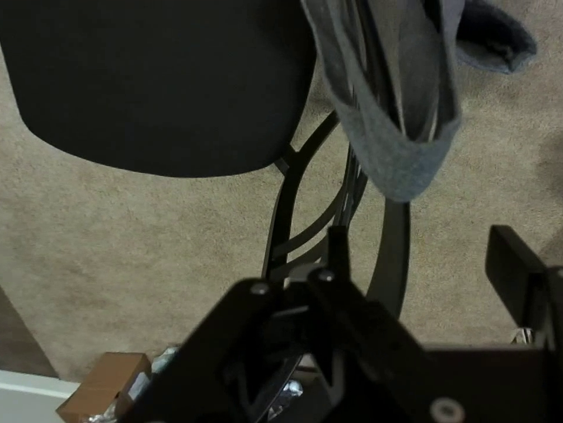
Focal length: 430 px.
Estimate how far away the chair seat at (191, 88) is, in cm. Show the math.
Real span ≈ 43.5 cm
Endpoints: (13, 88), (308, 88)
Apparent span = 308 − 13 = 295 px
Distance = focal length × real span ÷ apparent span = 430 × 43.5 ÷ 295 = 63.4 cm
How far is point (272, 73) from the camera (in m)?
0.568
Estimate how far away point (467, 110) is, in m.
1.019
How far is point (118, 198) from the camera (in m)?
1.354
